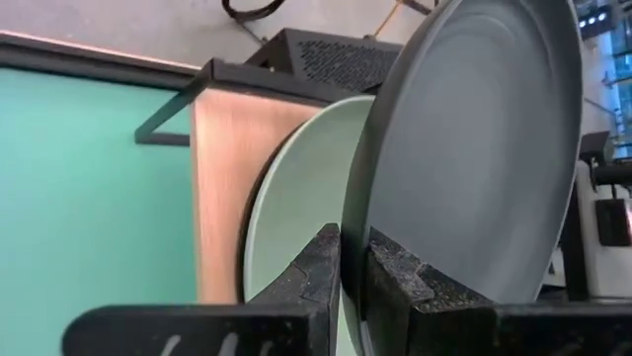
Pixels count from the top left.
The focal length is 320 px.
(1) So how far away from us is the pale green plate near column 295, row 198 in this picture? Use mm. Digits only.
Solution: 200
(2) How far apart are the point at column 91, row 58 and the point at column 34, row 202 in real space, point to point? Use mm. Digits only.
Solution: 116
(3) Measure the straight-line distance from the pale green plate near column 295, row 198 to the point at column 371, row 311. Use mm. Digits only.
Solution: 123
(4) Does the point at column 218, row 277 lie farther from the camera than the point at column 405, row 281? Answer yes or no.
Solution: Yes
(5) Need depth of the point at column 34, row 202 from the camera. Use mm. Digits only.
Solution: 235
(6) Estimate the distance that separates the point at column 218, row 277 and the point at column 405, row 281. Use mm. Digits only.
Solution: 126
